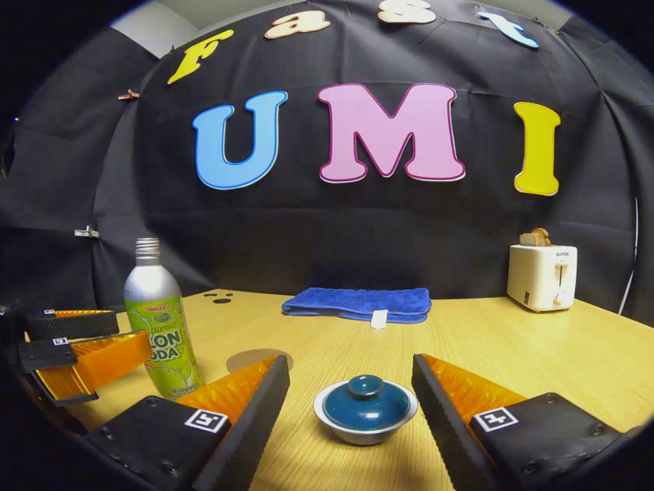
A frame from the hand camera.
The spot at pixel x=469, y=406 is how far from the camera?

Roughly 74 millimeters

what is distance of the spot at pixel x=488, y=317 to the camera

Roughly 477 millimeters

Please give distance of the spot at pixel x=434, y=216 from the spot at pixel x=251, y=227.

Roughly 554 millimeters

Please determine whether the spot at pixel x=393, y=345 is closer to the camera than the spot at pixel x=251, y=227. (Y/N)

Y

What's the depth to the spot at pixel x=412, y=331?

Roughly 460 millimeters

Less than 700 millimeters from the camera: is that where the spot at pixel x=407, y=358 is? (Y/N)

Y

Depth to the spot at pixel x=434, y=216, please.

Roughly 640 millimeters

